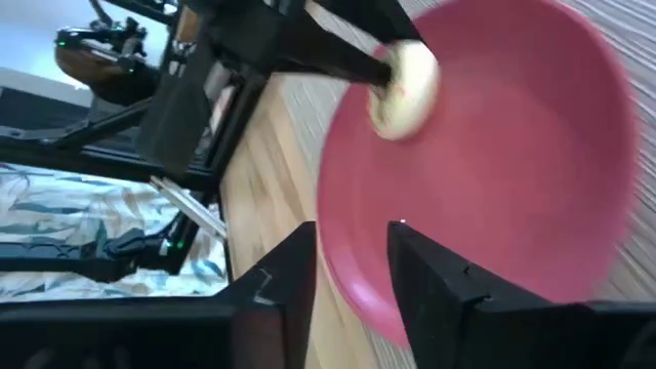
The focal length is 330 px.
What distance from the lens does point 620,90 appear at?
11.9cm

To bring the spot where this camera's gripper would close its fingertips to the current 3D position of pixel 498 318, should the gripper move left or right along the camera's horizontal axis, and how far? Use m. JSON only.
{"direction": "right", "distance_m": 0.017}

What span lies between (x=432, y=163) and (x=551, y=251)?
86mm

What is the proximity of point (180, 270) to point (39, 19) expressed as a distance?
3.131m

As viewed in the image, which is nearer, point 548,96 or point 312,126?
point 548,96

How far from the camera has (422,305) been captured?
0.259ft

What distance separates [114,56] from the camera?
1530 millimetres

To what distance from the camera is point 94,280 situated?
63.7 centimetres

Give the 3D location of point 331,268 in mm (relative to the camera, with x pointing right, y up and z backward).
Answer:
(3, -58, -233)

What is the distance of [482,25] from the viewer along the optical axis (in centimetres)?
18.2

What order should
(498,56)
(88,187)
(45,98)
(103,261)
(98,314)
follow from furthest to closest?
(45,98) → (88,187) → (103,261) → (498,56) → (98,314)

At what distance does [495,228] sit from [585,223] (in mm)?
44

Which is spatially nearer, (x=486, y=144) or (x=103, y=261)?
(x=486, y=144)

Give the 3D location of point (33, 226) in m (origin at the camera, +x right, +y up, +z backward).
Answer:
(-1.860, -0.261, -2.089)

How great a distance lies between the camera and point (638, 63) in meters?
0.137

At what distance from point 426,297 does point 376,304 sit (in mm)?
137

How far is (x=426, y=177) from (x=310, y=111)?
182 mm

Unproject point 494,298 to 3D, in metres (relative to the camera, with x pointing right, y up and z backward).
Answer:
(0.030, -0.021, -0.060)

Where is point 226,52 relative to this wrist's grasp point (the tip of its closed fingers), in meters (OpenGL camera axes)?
(-0.054, 0.075, -0.032)

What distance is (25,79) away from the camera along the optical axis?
2.776m

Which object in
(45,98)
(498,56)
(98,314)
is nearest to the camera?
(98,314)

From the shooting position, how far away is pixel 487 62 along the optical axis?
18.7cm

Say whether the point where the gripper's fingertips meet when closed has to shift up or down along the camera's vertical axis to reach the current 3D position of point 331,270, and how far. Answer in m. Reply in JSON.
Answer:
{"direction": "down", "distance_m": 0.041}

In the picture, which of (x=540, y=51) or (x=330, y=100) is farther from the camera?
(x=330, y=100)

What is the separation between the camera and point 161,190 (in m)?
0.521

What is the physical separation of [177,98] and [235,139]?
0.398 m

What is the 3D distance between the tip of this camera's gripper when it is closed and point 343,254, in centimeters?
13.4
